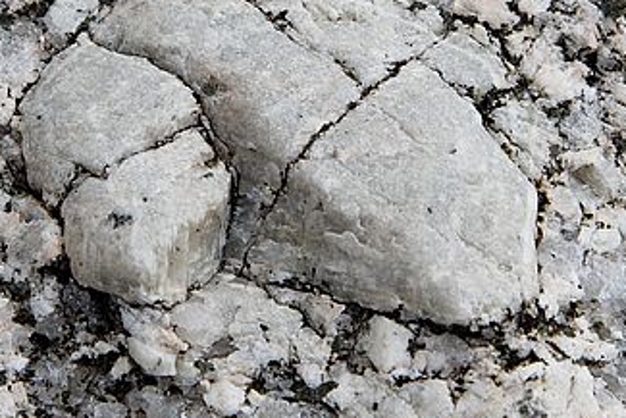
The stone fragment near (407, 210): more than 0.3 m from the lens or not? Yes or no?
No
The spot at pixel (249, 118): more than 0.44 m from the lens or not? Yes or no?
No
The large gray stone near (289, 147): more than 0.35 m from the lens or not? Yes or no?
No
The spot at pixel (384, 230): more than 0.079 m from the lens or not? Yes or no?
Yes
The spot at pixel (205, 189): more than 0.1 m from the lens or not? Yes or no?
Yes
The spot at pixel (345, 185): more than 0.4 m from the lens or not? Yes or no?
No
